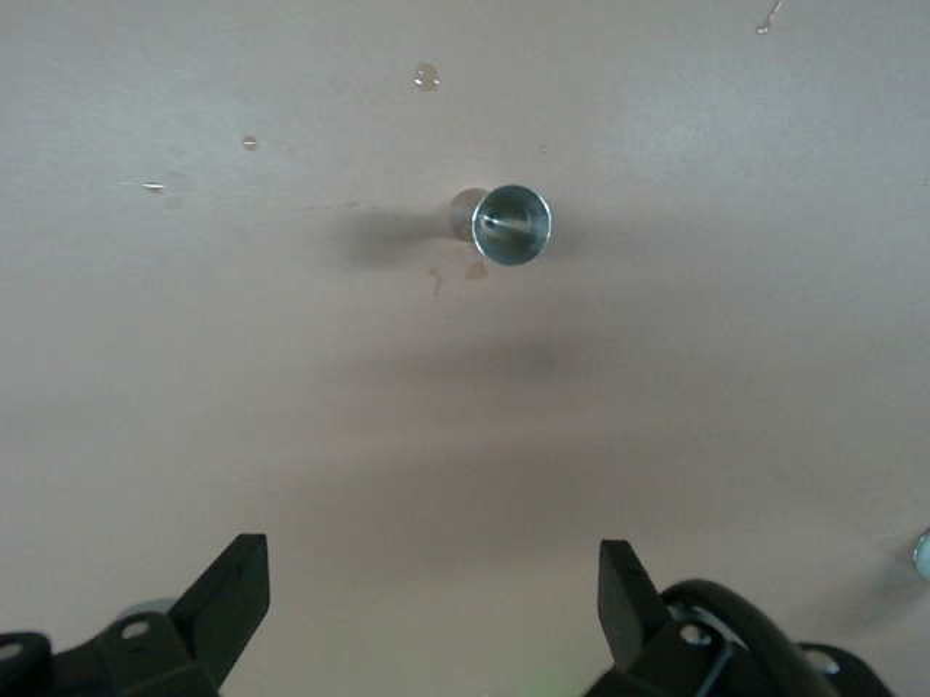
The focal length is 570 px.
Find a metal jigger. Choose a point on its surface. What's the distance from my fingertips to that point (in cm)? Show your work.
Where the fingertips would meet: at (434, 567), depth ≈ 16.4 cm
Metal jigger: at (509, 218), depth ≈ 34.3 cm
Forward = object depth - fingertip depth = 34.3 - 16.4 = 17.9 cm
Right of the fingertips ≈ 3.5 cm
Down from the fingertips ≈ -14.5 cm
Straight-line distance = √(forward² + right² + down²) = √(17.9² + 3.5² + (-14.5)²) = 23.3 cm
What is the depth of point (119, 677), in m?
0.10
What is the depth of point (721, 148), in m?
0.47
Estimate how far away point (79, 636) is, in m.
0.48
